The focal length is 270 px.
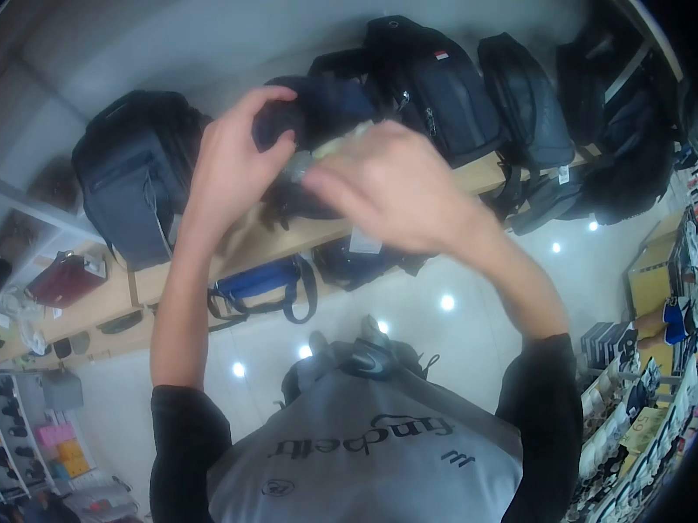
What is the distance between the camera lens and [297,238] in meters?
0.40

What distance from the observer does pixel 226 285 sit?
0.71 m

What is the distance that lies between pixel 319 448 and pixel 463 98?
0.49 meters

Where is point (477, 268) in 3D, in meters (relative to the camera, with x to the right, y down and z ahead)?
(0.115, 0.006, 0.219)

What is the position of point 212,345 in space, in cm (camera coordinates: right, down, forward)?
(-83.0, 53.0, 144.7)

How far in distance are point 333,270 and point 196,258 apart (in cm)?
60.8

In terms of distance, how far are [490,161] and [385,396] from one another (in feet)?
1.44

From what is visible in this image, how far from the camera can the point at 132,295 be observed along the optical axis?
37.7 cm

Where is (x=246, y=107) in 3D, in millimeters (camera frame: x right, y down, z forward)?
(-90, -143, 204)

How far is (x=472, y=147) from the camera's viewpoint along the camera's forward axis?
35.4 centimetres

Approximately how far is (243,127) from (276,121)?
66 millimetres

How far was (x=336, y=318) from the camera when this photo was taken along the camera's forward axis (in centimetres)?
146.6

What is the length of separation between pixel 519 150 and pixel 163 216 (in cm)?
57.2

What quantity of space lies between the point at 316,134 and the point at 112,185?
0.917 ft

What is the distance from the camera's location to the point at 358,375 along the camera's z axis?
43.8 centimetres

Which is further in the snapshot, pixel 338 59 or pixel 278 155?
pixel 338 59

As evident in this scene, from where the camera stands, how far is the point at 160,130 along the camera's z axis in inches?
9.20

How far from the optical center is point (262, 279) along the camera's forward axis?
740 mm

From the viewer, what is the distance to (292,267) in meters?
0.77
